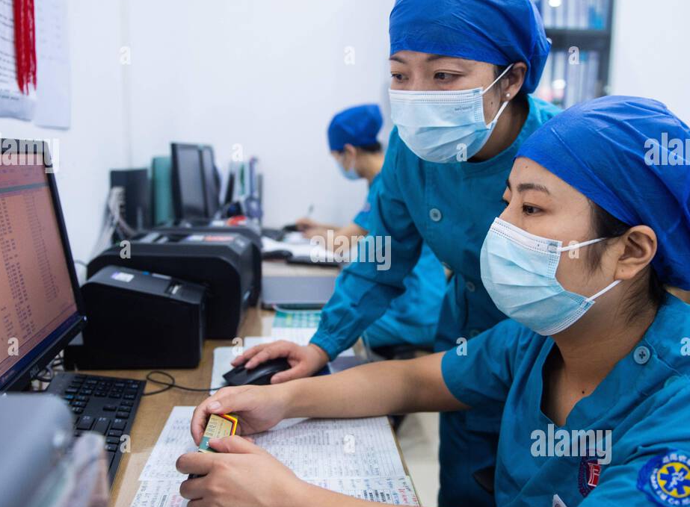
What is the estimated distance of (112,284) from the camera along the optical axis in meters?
1.28

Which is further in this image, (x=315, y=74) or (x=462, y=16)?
(x=315, y=74)

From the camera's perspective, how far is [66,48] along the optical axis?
174 centimetres

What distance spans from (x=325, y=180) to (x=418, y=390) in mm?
2558

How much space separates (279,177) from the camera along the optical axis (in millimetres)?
3568

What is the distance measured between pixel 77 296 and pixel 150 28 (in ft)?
6.41

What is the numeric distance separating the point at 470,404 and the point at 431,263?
1258 mm

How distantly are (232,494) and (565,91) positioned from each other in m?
3.33

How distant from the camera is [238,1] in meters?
3.37

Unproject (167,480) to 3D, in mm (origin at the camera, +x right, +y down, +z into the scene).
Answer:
(-245, 315, 846)

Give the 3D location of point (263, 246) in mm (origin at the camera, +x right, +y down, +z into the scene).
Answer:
(-360, -31, 2751)

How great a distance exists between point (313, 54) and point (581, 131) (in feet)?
9.41

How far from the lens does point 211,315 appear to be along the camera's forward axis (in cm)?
152

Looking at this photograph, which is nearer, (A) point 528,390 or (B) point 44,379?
(A) point 528,390

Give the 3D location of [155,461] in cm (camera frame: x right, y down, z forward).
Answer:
(-28, 31, 90)

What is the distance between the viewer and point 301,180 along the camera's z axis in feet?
11.8

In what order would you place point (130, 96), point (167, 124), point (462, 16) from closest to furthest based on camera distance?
1. point (462, 16)
2. point (130, 96)
3. point (167, 124)

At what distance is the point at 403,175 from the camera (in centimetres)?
144

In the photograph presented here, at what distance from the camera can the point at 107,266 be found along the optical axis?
4.56ft

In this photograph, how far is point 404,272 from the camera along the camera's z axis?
1.48 metres

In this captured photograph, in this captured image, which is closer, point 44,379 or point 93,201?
point 44,379

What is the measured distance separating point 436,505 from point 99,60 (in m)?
1.87

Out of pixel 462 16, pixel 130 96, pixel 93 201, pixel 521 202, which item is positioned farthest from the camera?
pixel 130 96
